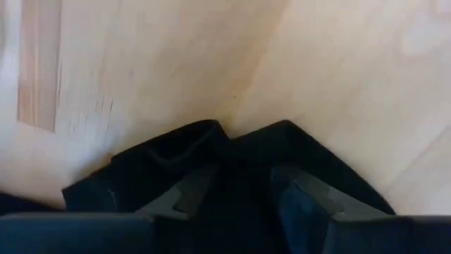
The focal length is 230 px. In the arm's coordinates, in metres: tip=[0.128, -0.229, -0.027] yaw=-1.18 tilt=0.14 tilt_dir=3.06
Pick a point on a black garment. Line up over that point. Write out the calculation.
Black garment: pixel (211, 158)
Spot straight below the gripper: (248, 169)
Gap right in the picture ≈ -0.016 m
Gap up in the picture ≈ 0.011 m
Picture right, in the arm's axes = (cos(yaw), sin(yaw)) = (cos(-1.18), sin(-1.18)) = (0.381, -0.925)
Picture up, in the arm's axes = (-sin(yaw), cos(yaw)) = (0.925, 0.381)
Move = gap right · picture right + gap up · picture up = -0.016 · (0.381, -0.925) + 0.011 · (0.925, 0.381) = (0.004, 0.019) m
New position = tip + move = (0.128, -0.229) + (0.004, 0.019) = (0.132, -0.210) m
Distance to move = √(0.004² + 0.019²) = 0.019 m
Already lined up (within 0.02 m)? 0.019 < 0.02, so yes
